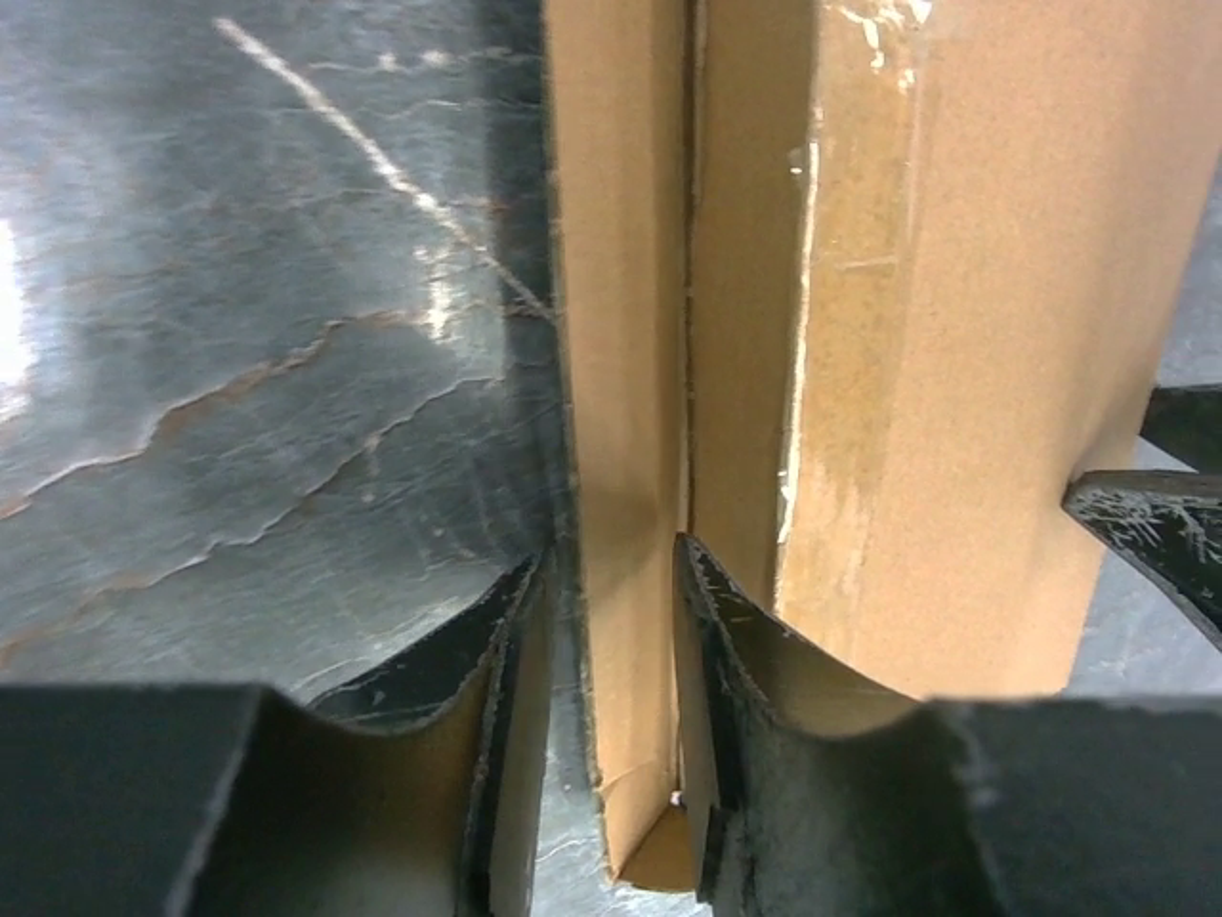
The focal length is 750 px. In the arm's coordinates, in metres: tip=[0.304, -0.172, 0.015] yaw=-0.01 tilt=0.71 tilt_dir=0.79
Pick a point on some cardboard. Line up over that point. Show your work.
Cardboard: at (948, 195)
Going straight down, the gripper lands at: (610, 558)
Gap right in the picture ≈ 0.047 m
Gap up in the picture ≈ 0.067 m
Picture right, in the arm's axes = (cos(yaw), sin(yaw)) = (cos(-0.01), sin(-0.01)) = (1.000, -0.010)
Picture up, in the arm's axes = (-sin(yaw), cos(yaw)) = (0.010, 1.000)
Move = gap right × picture right + gap up × picture up = 0.047 × (1.000, -0.010) + 0.067 × (0.010, 1.000) = (0.048, 0.067) m
New position = tip + move = (0.304, -0.172) + (0.048, 0.067) = (0.352, -0.105) m
Length of the move = √(0.048² + 0.067²) = 0.082 m
Already lined up (within 0.02 m)? 0.082 ≥ 0.02, so no
